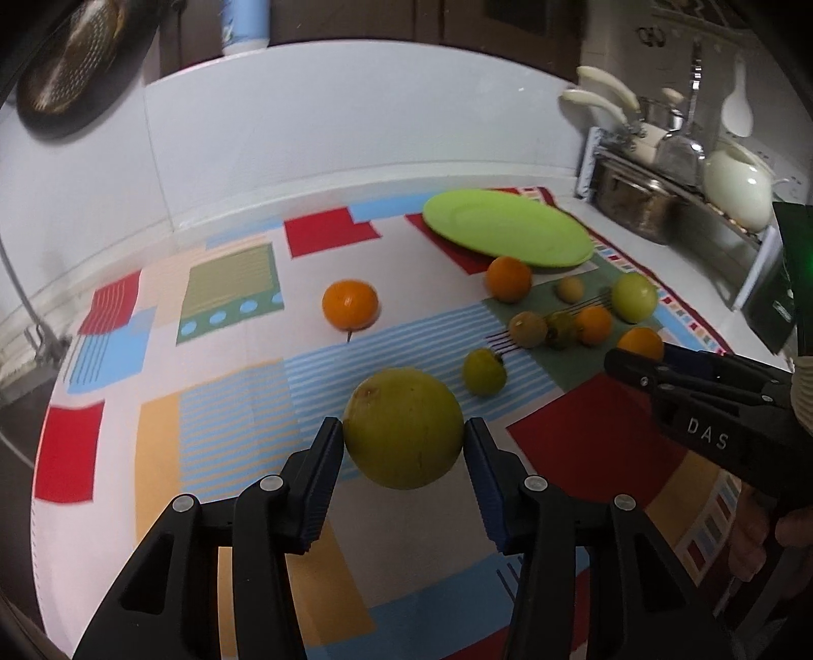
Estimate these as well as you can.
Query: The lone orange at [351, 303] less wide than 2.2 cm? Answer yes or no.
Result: No
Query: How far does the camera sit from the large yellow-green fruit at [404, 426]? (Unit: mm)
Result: 93 mm
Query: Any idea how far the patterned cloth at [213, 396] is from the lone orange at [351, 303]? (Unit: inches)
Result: 4.7 in
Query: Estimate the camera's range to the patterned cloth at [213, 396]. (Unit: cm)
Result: 18.7 cm
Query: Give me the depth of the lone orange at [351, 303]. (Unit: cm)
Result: 21.1 cm
